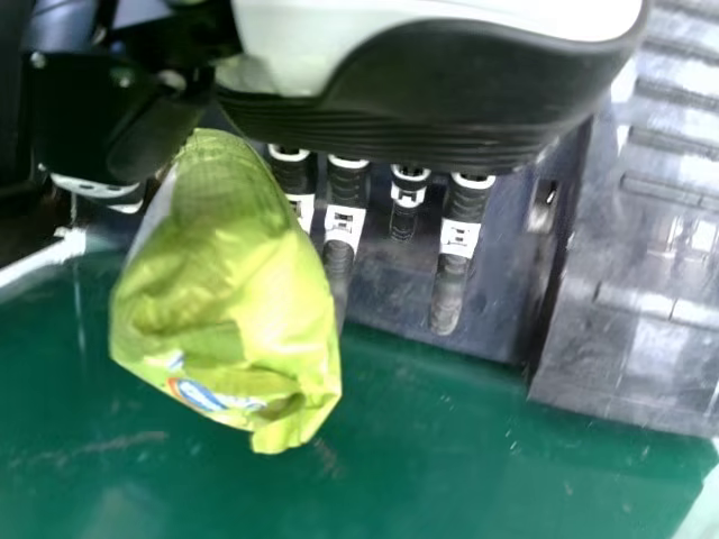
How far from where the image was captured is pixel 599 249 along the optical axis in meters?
0.147

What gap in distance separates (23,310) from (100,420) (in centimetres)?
11.1

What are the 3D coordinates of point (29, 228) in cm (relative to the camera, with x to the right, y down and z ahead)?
(-24.8, -1.1, 22.9)

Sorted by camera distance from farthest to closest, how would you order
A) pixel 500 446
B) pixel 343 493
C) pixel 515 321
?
pixel 515 321 > pixel 500 446 > pixel 343 493

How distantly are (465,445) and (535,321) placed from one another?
75mm

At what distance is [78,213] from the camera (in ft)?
0.947

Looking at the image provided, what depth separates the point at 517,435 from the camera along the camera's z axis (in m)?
0.160

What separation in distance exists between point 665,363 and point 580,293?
0.050 meters

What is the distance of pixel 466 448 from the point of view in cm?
14.8

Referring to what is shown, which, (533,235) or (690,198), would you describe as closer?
(690,198)

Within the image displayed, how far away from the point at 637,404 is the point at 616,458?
0.026 metres

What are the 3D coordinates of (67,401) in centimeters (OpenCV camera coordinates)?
(-11.9, 6.1, 12.3)

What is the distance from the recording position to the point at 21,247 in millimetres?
220

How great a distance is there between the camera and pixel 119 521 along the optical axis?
0.084 m

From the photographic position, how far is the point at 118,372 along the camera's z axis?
151 millimetres

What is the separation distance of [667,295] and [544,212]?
6.9 centimetres

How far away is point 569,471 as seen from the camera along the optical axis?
13.7 cm

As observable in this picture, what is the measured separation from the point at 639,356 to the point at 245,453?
0.517ft

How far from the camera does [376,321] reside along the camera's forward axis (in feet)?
0.739

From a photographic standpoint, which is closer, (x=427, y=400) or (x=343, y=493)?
(x=343, y=493)

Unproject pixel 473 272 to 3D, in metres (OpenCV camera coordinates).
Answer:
(0.049, 0.014, 0.202)

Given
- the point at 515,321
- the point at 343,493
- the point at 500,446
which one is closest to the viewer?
the point at 343,493

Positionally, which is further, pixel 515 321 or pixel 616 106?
pixel 515 321
